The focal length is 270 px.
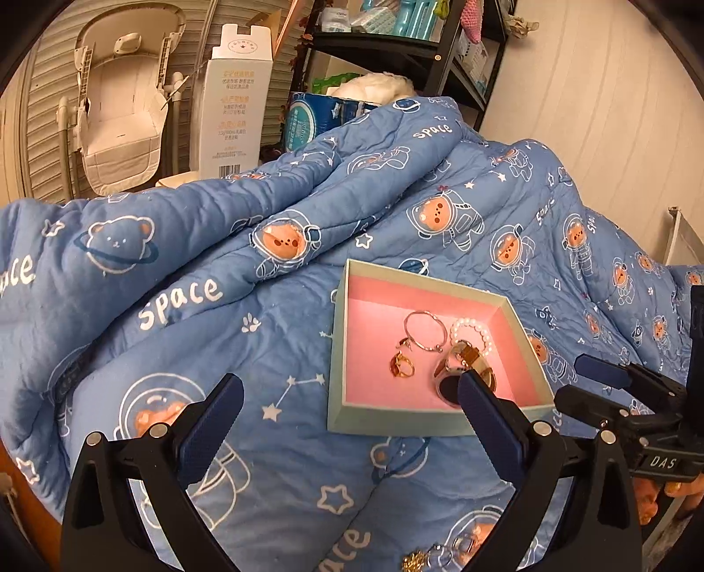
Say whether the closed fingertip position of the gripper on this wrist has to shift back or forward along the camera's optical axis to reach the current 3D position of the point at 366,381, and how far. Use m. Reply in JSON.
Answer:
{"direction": "forward", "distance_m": 0.085}

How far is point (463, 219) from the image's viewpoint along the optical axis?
32.6 cm

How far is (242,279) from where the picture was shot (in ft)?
0.705

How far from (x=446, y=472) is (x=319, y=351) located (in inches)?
5.66

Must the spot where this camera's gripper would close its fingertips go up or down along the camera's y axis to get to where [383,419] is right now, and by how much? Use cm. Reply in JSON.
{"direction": "down", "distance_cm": 4.3}

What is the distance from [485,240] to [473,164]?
0.417 feet

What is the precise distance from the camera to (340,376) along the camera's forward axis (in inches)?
6.44

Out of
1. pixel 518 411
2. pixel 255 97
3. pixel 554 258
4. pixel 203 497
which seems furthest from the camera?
pixel 554 258

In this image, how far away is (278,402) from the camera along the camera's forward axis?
0.174 meters

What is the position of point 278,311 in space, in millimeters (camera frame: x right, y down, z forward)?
(-66, 14, 238)

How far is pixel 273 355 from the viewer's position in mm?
202

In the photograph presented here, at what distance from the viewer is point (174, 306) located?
0.174 m

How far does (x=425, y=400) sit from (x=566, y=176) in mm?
488

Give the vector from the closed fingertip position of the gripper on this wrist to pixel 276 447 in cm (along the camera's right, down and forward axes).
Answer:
(-4.8, 6.2, 1.8)

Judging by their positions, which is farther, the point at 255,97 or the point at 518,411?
the point at 255,97

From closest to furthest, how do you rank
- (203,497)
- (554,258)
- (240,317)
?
(203,497), (240,317), (554,258)

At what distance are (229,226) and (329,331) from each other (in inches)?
5.19

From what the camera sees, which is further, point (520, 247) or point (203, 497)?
point (520, 247)

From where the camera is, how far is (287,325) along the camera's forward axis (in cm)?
22.9

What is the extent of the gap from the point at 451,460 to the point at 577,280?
47.6 centimetres

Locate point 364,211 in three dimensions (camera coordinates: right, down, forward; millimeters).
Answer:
(15, -97, 298)

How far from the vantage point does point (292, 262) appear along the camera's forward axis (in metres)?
0.264

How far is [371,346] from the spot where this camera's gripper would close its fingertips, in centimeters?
11.6

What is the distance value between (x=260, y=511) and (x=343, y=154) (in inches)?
16.89

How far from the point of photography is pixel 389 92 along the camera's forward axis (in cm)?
54.8

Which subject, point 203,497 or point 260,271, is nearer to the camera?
point 203,497

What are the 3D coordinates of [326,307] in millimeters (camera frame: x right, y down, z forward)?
(-25, 11, 263)
